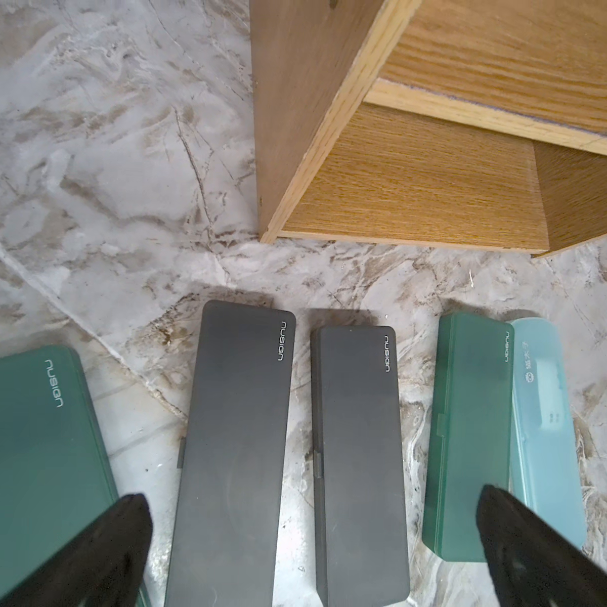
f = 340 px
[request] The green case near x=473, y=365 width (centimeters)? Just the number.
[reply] 7.4
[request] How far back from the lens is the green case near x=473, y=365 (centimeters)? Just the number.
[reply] 30.8
